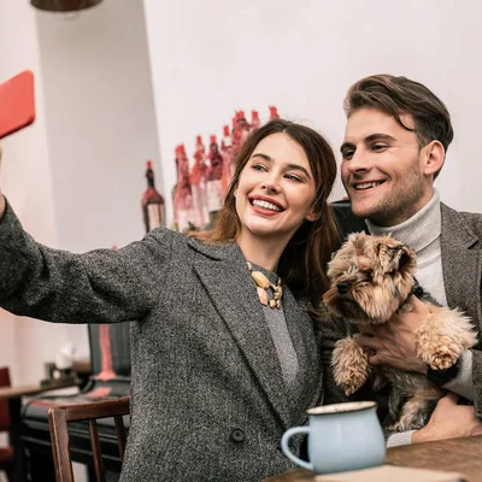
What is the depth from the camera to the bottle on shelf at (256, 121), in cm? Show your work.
Edge pixels: (255, 110), (255, 130)
Real size across the view ~ 9.1 cm
Apparent size = 130 - 110 = 20 px
Focal length ~ 810 px
Distance = focal length * real size / apparent size = 810 * 9.1 / 20 = 368.6 cm
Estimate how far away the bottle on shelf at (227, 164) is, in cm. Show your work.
Edge pixels: (224, 125), (224, 196)
Real size across the view ~ 32.7 cm
Apparent size = 196 - 125 = 71 px
Distance = focal length * real size / apparent size = 810 * 32.7 / 71 = 373.1 cm
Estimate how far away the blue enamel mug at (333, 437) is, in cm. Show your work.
Edge pixels: (280, 446), (383, 431)
Real size across the view ~ 15.3 cm
Apparent size = sqrt((383 - 280)**2 + (446 - 431)**2) = 104 px
Distance = focal length * real size / apparent size = 810 * 15.3 / 104 = 119.2 cm
